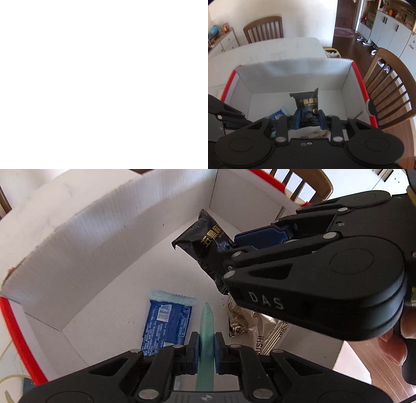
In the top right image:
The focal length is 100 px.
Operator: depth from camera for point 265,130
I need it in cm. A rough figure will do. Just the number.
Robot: 7
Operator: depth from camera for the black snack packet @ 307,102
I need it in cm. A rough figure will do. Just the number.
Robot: 15
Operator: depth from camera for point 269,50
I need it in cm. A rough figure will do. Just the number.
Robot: 39
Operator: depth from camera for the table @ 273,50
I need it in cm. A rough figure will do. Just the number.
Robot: 39
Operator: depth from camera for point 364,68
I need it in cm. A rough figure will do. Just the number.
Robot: 144
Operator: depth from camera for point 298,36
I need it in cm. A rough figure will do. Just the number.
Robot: 107
